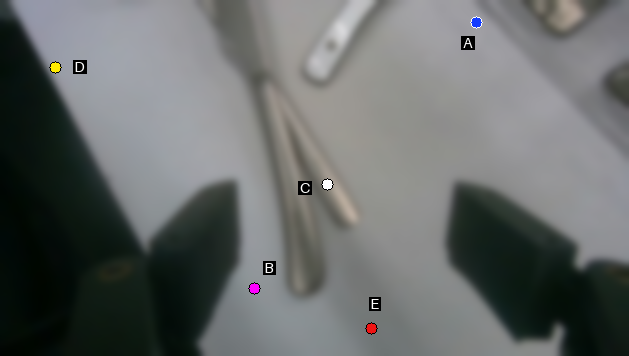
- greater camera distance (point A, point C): point A
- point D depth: 7 in
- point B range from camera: 6 in
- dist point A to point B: 8 in
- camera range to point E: 6 in
